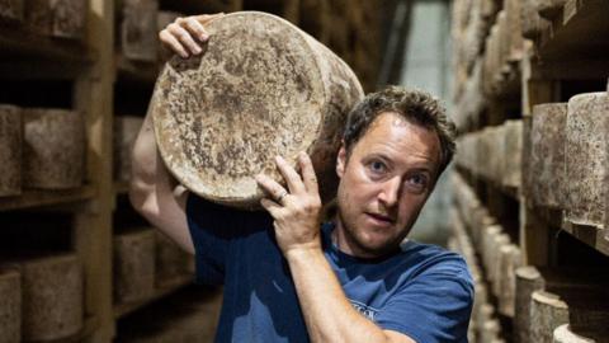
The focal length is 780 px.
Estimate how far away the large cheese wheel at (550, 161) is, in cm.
220.1
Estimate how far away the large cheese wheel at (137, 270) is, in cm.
326.0
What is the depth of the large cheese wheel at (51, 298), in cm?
271.1
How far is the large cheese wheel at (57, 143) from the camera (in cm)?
266.0
